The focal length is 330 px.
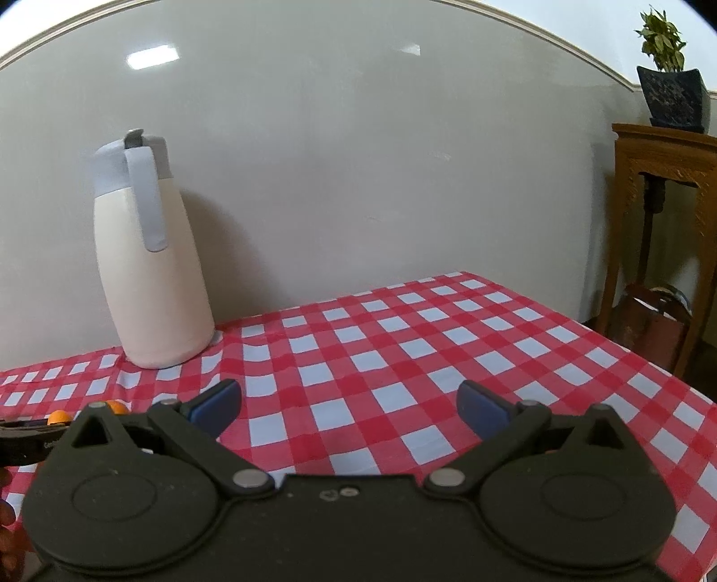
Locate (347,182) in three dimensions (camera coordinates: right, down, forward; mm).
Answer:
(-2, -182, 477)

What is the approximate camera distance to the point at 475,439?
218 millimetres

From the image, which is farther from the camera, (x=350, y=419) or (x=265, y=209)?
(x=265, y=209)

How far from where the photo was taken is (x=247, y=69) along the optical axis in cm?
37.2

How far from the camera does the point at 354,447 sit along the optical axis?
0.228m

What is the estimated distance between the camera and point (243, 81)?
1.240ft

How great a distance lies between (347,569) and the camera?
0.119ft

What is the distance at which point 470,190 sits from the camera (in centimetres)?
54.7

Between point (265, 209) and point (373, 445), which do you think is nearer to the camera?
point (373, 445)

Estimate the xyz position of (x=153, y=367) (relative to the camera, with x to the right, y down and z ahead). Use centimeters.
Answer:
(-22.6, 7.4, 33.7)

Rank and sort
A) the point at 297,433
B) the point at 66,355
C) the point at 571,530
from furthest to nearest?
the point at 66,355
the point at 297,433
the point at 571,530

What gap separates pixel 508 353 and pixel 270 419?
23.9 centimetres

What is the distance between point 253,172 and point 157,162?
0.160m

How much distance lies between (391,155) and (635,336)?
700mm

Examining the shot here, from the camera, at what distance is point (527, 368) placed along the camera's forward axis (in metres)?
0.285

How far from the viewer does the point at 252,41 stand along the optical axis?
0.357m

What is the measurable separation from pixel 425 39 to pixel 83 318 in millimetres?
728

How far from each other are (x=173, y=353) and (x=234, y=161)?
0.268 meters

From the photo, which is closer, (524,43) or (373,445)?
(373,445)

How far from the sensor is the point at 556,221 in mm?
648

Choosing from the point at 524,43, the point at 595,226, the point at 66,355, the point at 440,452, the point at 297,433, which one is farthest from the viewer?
the point at 595,226

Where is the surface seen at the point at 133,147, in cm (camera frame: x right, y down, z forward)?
(-21.9, -16.0, 26.1)

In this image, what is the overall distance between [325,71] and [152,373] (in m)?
0.471
